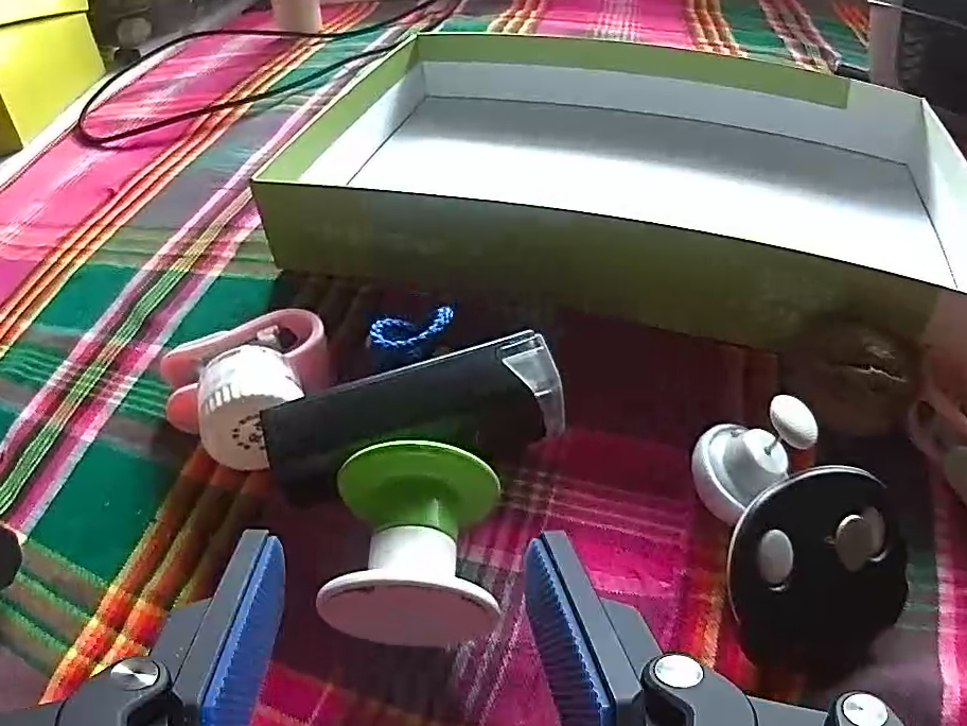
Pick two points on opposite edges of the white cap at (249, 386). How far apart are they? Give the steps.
Actual span ≈ 3.1 cm
Edge pixels: (214, 459), (269, 347)
Span in the image = √((269 - 214)² + (459 - 347)²) = 125 px
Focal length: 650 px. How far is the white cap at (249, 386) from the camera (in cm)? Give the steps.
Depth = focal length · actual span / span in the image = 650 · 3.1 / 125 = 16.1 cm
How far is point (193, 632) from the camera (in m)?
0.089
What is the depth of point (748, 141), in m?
0.239
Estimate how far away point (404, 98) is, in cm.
28.2
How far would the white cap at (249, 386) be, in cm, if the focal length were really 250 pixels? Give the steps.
Depth = focal length · actual span / span in the image = 250 · 3.1 / 125 = 6.2 cm
